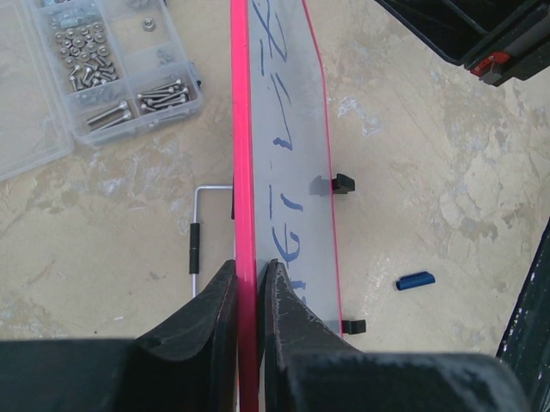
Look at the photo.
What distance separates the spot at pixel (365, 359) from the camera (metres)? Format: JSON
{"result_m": 0.033}

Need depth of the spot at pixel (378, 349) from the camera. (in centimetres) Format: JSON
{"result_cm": 39.3}

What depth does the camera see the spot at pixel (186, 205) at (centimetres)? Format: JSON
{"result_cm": 39.7}

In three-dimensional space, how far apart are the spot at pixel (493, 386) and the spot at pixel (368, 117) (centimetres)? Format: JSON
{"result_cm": 43.9}

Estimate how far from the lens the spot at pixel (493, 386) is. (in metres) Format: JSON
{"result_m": 0.032}

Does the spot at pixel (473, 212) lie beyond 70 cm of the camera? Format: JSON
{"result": false}

